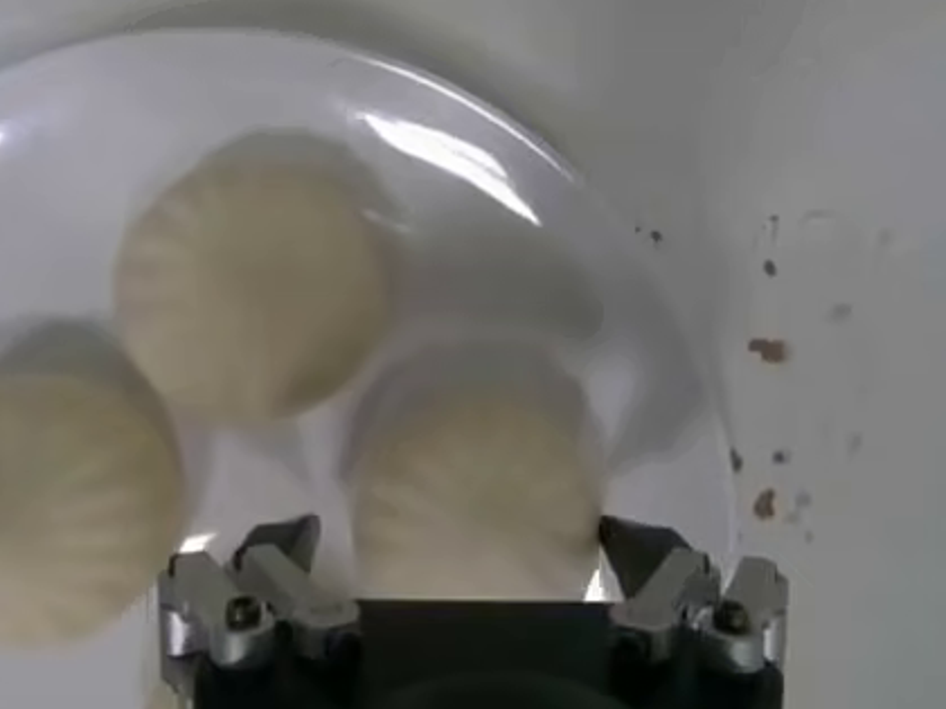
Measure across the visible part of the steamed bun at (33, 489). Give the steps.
Real size ≈ 7.7 cm
Opposite edges: (33, 377), (33, 644)
Apparent size = 644 - 377 = 267 px
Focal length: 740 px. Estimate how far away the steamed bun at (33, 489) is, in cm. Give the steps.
Distance = focal length × real size / apparent size = 740 × 7.7 / 267 = 21.3 cm
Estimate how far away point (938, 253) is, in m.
0.263
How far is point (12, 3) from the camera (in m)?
0.229
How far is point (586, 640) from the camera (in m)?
0.151
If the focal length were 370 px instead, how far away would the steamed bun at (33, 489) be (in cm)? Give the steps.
Distance = focal length × real size / apparent size = 370 × 7.7 / 267 = 10.7 cm
